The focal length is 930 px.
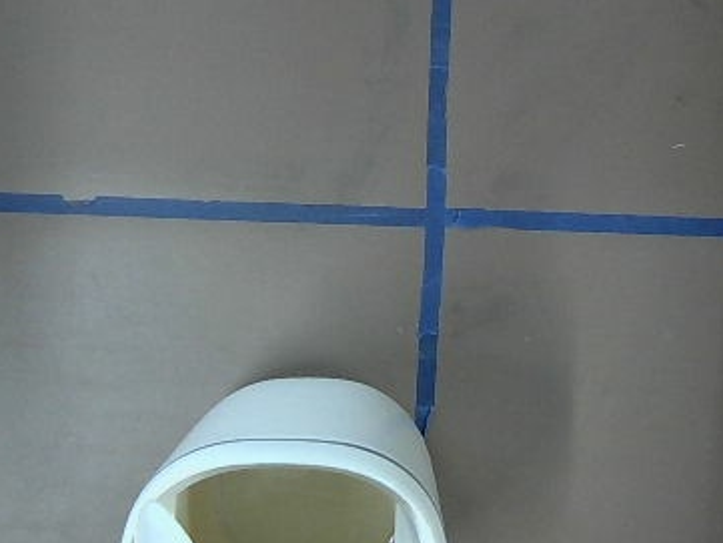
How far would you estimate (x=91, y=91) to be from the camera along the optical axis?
47.1cm

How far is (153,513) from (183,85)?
214 millimetres

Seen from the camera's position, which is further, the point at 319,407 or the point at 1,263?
the point at 1,263

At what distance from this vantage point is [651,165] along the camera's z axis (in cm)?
46.4

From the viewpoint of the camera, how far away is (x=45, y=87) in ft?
1.548

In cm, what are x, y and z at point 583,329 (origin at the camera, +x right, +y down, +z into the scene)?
(11.7, 3.1, 48.0)

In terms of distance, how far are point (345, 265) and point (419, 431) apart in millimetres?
97

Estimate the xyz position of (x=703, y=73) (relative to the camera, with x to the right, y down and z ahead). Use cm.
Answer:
(17.3, -10.1, 45.6)

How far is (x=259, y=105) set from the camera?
0.469m

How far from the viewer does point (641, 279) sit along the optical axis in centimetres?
47.4

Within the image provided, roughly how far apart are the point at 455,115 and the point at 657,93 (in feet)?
0.339

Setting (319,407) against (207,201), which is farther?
(207,201)

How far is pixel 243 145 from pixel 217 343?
0.340 ft

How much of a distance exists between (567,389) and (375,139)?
16.6 centimetres

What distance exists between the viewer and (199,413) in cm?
49.7

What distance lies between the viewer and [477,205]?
47.2cm

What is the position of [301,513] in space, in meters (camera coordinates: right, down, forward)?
(-0.032, 0.129, 0.497)

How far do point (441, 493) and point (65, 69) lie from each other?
291mm

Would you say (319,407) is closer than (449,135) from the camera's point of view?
Yes

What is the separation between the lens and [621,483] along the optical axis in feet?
1.617

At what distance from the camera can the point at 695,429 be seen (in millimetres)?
486
